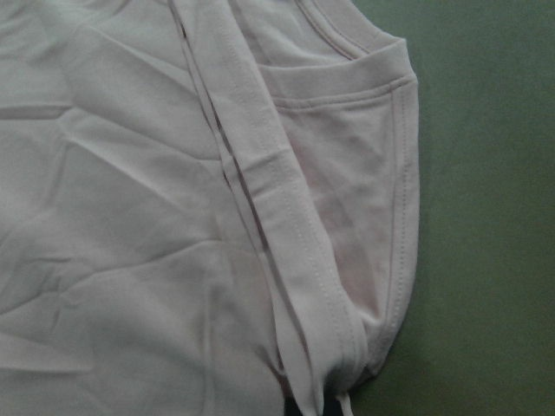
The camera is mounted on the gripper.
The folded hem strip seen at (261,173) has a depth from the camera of one hundred eighty-five millimetres.
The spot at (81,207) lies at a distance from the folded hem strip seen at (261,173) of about eighty-six millimetres.
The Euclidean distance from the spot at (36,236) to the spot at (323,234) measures one hundred thirty-two millimetres.
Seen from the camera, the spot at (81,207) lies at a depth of one hundred eighty-eight millimetres.
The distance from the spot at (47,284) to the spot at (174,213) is sixty-four millimetres.
